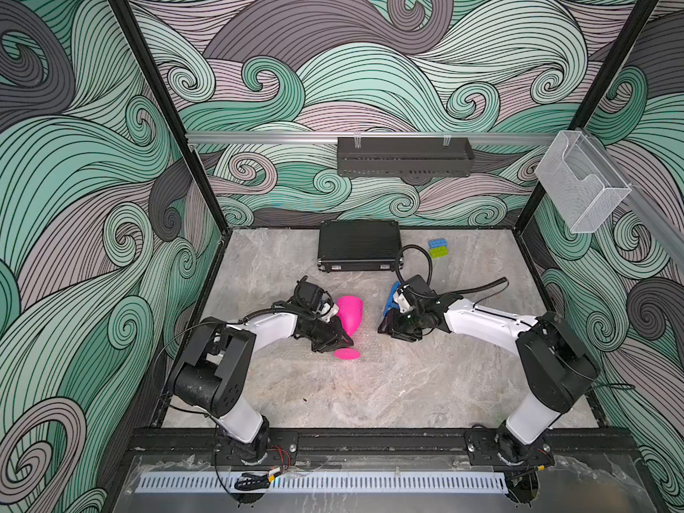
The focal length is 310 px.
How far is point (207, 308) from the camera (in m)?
1.012
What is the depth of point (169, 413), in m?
0.807
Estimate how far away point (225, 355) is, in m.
0.470
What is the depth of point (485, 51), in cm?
81.5
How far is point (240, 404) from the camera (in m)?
0.554
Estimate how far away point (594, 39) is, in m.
0.780
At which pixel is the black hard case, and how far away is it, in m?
(365, 240), 1.203 m
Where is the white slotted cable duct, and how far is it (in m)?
(279, 482), 0.711 m
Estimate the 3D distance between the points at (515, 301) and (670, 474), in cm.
50.1
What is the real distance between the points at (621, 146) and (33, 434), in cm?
140.4
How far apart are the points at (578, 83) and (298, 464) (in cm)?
123.9
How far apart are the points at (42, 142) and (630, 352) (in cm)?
134.5
